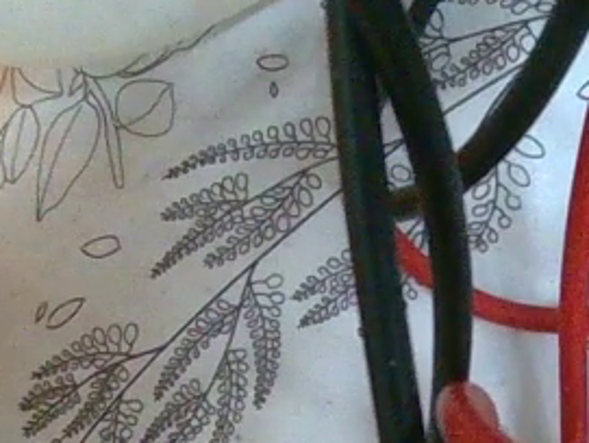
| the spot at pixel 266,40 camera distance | 12.3 centimeters |
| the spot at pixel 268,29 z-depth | 12.3 centimeters |
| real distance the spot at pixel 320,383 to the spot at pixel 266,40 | 4.9 centimeters |
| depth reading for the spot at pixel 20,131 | 13.1 centimeters |
